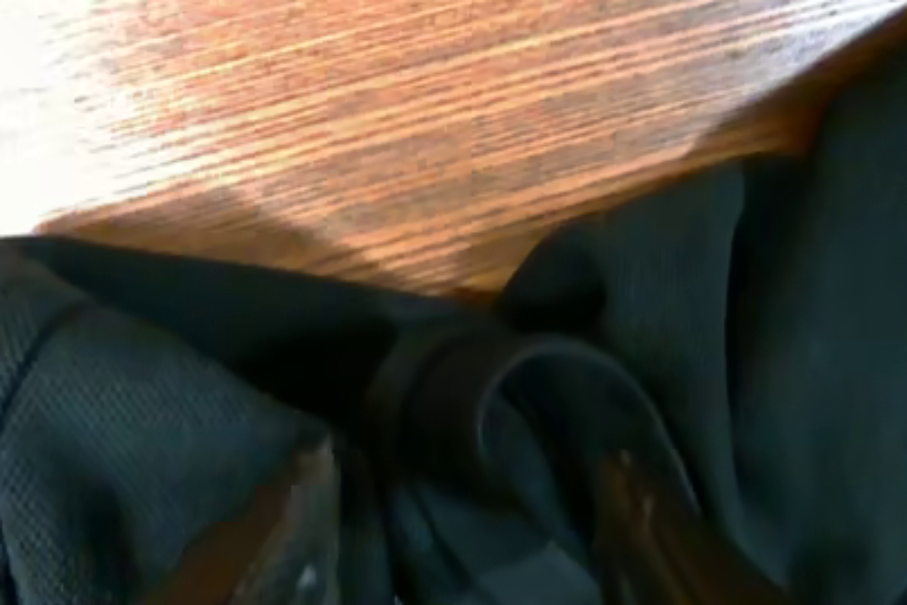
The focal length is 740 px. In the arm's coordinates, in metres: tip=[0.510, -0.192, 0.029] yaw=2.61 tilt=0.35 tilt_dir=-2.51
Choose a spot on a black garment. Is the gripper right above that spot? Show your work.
Black garment: at (890, 310)
Spot straight below the gripper: (459, 444)
Gap right in the picture ≈ 0.073 m
Gap up in the picture ≈ 0.015 m
Picture right, in the arm's axes = (cos(yaw), sin(yaw)) = (cos(2.61), sin(2.61)) = (-0.862, 0.507)
Picture up, in the arm's axes = (-sin(yaw), cos(yaw)) = (-0.507, -0.862)
Move = gap right · picture right + gap up · picture up = 0.073 · (-0.862, 0.507) + 0.015 · (-0.507, -0.862) = (-0.071, 0.024) m
New position = tip + move = (0.510, -0.192) + (-0.071, 0.024) = (0.439, -0.168) m
Length of the move = √((-0.071)² + 0.024²) = 0.075 m
Lined up (within 0.02 m)? 0.075 ≥ 0.02, so no
